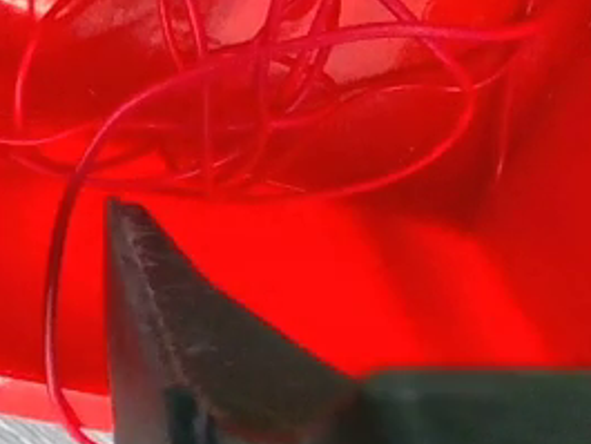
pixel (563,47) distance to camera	9 inches.
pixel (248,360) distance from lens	3 inches.
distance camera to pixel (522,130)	9 inches.
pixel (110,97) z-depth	8 inches.
